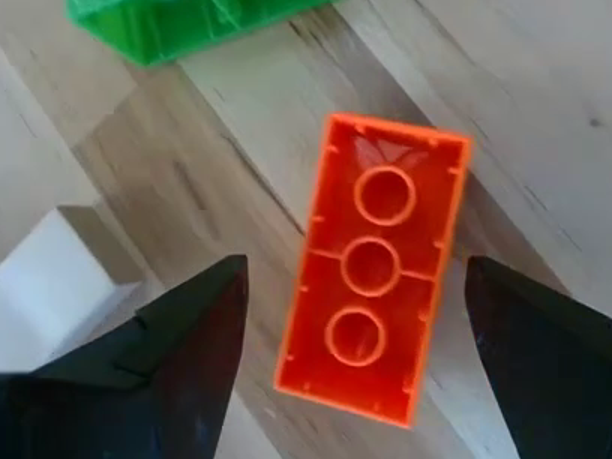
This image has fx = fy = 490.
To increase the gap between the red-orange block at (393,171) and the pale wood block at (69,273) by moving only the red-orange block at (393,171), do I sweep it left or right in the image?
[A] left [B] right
[B] right
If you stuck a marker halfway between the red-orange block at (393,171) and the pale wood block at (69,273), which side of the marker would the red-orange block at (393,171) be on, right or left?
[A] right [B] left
[A] right
